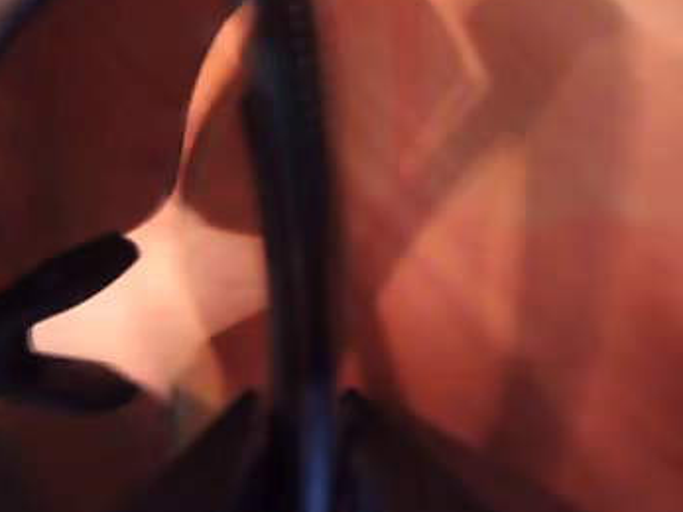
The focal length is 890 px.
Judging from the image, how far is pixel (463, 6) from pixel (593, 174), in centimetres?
About 2.8 cm
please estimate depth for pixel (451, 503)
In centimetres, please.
About 9.7 cm
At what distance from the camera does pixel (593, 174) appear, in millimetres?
About 109 mm
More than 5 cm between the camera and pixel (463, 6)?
Yes
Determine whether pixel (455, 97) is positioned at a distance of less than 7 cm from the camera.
No
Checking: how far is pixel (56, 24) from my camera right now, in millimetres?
About 118 mm
